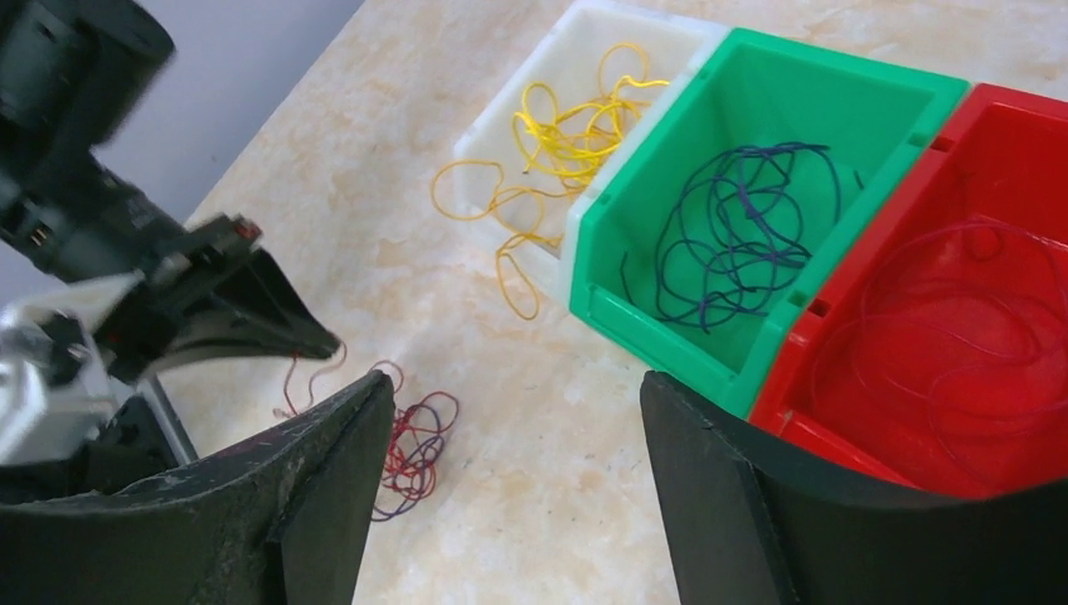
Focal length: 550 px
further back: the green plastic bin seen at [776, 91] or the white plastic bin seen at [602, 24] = white plastic bin
